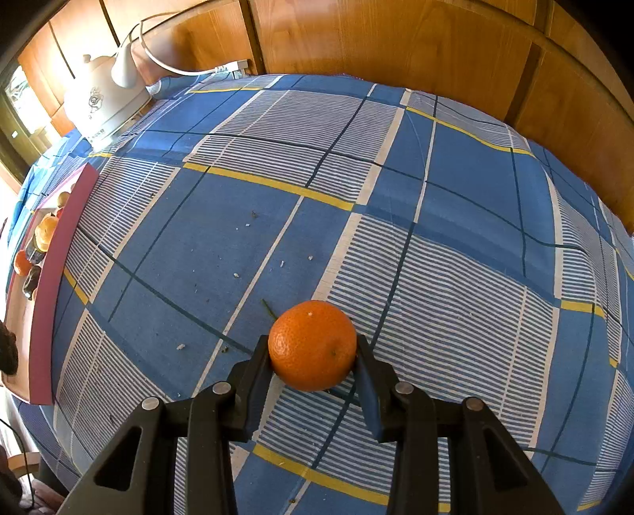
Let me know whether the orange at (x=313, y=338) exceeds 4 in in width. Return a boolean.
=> False
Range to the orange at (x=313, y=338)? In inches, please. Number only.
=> 3.8
